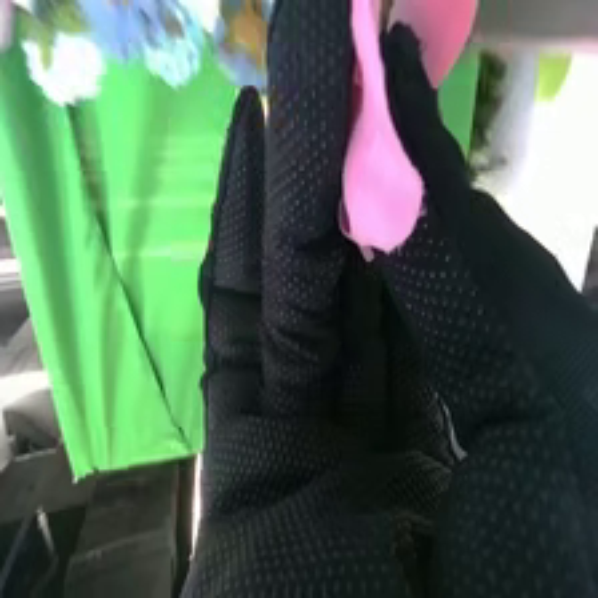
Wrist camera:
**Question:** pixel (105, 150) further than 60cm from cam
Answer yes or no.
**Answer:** yes

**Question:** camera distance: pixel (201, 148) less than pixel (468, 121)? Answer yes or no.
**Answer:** yes

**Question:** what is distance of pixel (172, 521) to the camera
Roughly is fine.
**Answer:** 246cm

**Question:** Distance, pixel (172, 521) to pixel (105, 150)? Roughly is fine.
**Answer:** 196cm

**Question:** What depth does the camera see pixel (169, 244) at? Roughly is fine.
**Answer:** 122cm

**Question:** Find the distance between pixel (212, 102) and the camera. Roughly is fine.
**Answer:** 118cm

